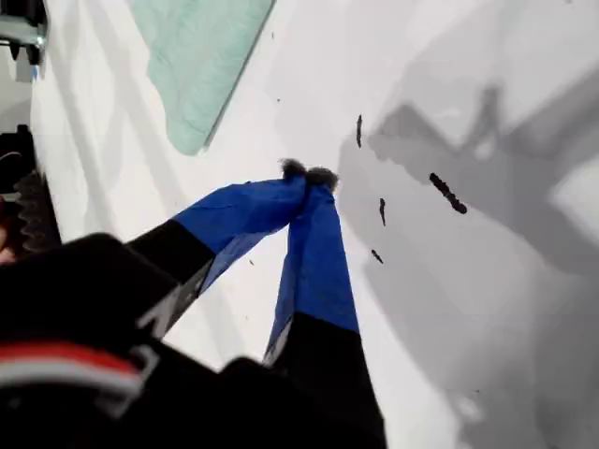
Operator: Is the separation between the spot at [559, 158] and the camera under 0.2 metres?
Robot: Yes
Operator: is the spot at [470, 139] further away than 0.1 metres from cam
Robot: Yes
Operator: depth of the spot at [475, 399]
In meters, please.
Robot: 0.160
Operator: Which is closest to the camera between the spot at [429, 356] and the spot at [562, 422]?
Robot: spot at [562, 422]
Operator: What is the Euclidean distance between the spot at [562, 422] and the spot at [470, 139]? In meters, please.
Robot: 0.090
